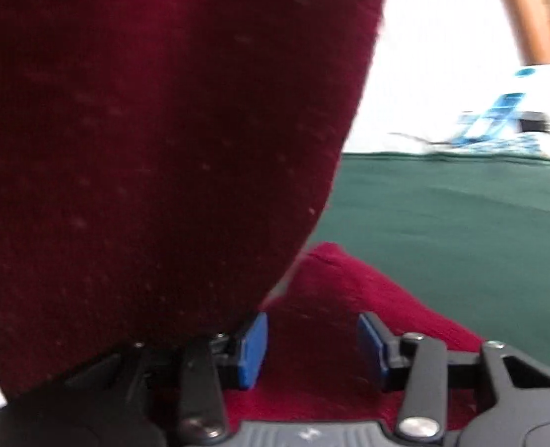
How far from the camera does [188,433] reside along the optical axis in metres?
0.061

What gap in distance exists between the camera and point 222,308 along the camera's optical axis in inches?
4.79

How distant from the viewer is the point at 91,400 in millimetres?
68

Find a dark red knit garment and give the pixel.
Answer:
[127, 122]

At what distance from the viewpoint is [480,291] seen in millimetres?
207

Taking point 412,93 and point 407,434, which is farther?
point 412,93

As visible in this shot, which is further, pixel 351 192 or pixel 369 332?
pixel 351 192

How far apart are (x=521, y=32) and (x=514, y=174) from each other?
0.888 metres

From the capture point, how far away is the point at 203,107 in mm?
90

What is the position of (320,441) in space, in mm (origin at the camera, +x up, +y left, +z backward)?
(-39, -8, -59)

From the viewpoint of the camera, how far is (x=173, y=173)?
0.096 meters

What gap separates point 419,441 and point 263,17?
97mm

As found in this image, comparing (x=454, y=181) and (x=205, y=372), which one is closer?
(x=205, y=372)

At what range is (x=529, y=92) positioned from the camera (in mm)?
627

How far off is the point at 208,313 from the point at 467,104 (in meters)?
0.795

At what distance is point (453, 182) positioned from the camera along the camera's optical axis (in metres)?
0.310

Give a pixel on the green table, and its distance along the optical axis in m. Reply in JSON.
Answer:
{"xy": [525, 236], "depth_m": 0.217}

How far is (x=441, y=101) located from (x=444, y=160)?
0.406 metres

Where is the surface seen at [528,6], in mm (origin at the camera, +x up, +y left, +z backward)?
(630, -701, -743)
